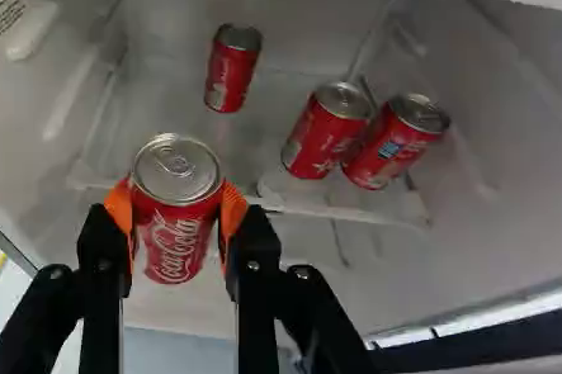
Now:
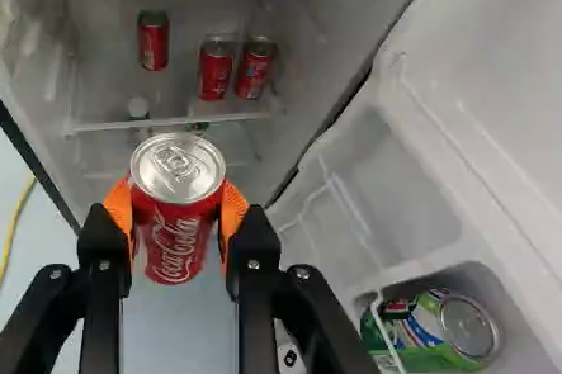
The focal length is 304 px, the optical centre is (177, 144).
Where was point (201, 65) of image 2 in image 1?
[303, 123]
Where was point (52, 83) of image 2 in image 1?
[63, 107]
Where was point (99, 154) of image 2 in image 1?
hidden
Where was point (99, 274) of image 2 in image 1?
on the gripper
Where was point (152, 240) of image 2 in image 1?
moved
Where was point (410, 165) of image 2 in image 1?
out of view
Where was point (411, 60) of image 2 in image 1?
out of view
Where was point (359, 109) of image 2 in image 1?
out of view
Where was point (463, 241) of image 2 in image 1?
out of view
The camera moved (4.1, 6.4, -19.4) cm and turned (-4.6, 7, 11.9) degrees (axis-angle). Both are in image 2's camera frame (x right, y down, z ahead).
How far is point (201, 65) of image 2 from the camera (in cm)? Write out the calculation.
Match in image 1: (303, 123)
Lens distortion: small
Without the rotation = (303, 123) rotated by (4.6, -7, -11.9) degrees = (254, 79)
Shift in x = 254 - 201 = 53 px
Pixels from centre = 254 - 177 = 77 px
Depth = (focal length * move right - pixels from centre * move ahead) / shift = (304 * 4.1 - 77 * (-19.4)) / 53 = (1246.4 - (-1493.8)) / 53 = 2740.2 / 53 = 51.7 cm
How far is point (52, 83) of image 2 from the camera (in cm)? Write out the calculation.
Match in image 1: (63, 107)
Lens distortion: small
Without the rotation = (63, 107) rotated by (4.6, -7, -11.9) degrees = (9, 109)
Shift in x = 9 - 52 = -43 px
Pixels from centre = 9 - 177 = -168 px
Depth = (focal length * move right - pixels from centre * move ahead) / shift = (304 * 4.1 - (-168) * (-19.4)) / (-43) = (1246.4 - 3259.2) / (-43) = -2012.8 / (-43) = 46.8 cm
